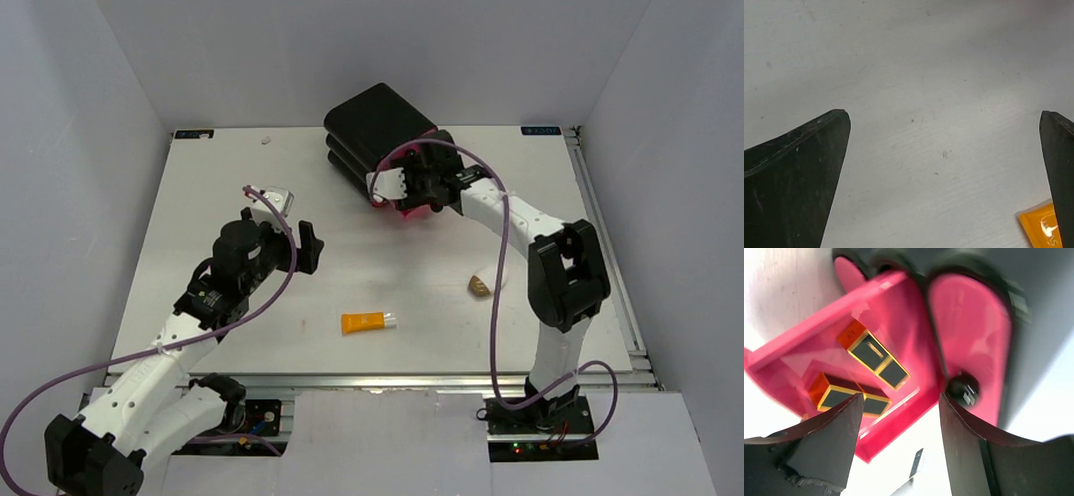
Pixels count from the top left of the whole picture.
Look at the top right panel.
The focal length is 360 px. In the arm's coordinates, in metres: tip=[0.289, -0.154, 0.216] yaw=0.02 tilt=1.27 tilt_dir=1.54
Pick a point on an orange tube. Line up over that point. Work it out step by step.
Orange tube: at (1040, 233)
Where the gripper would land: (917, 175)
Offset right in the image ≈ 0.111 m
Offset up in the image ≈ -0.049 m
Image right, in the arm's axes = (cos(yaw), sin(yaw)) = (cos(0.02), sin(0.02)) = (1.000, 0.020)
Image up, in the arm's axes = (-sin(yaw), cos(yaw)) = (-0.020, 1.000)
Move = offset right × image right + offset up × image up = 0.111 × (1.000, 0.020) + (-0.049) × (-0.020, 1.000) = (0.112, -0.047) m
New position = tip + move = (0.289, -0.154) + (0.112, -0.047) = (0.401, -0.201) m
Length of the move = √(0.112² + (-0.047)²) = 0.121 m
Lined up before moving (within 0.02 m)? 0.121 ≥ 0.02, so no
